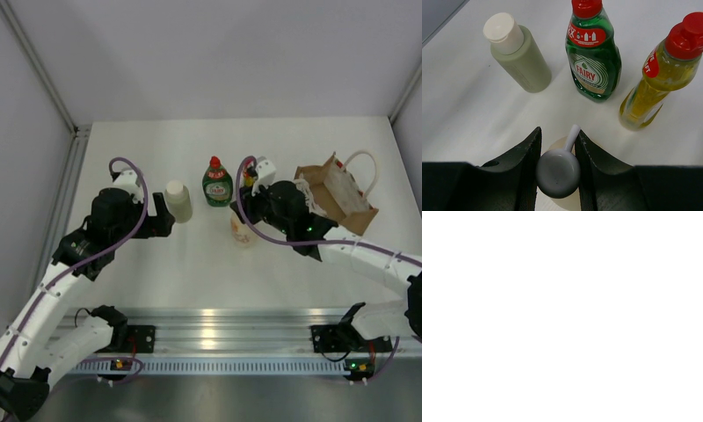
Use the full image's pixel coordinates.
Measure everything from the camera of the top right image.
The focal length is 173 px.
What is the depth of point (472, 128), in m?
0.363
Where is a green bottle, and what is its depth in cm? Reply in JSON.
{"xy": [593, 57], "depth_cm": 21.5}
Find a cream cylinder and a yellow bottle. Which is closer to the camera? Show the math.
Cream cylinder: at (516, 53), depth ≈ 25.1 cm
Yellow bottle: at (659, 75), depth ≈ 16.2 cm
Comparison: 16.2 < 25.1
Closer to the camera: yellow bottle
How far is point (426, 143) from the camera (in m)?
0.372
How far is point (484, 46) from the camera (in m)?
0.439
